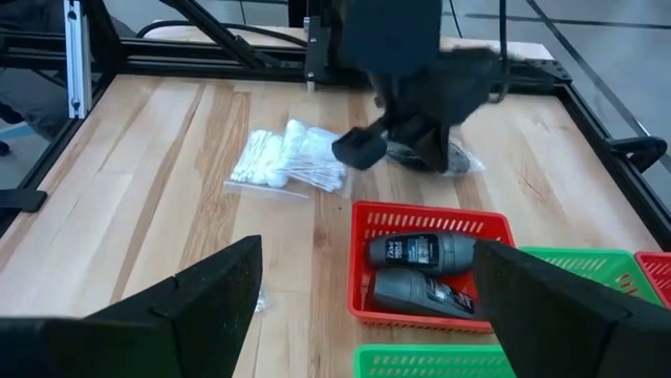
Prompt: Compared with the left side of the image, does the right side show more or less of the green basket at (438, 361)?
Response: More.

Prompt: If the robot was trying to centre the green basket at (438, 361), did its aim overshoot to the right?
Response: No.

